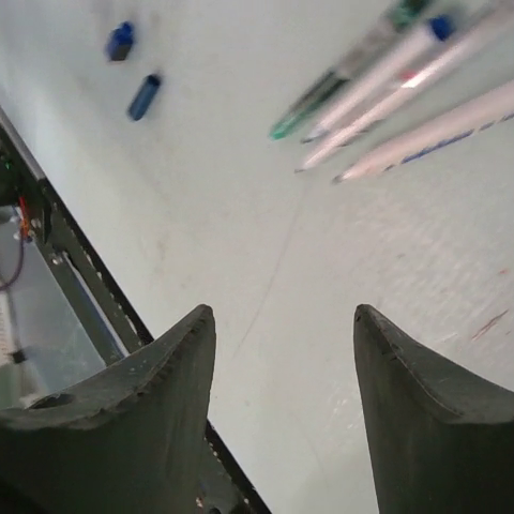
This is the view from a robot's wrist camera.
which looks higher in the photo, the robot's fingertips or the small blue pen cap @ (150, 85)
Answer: the small blue pen cap @ (150, 85)
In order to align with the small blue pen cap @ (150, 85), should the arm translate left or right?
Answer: left
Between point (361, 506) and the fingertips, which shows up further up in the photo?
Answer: the fingertips
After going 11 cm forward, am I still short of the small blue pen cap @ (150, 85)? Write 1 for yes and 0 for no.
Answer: 1
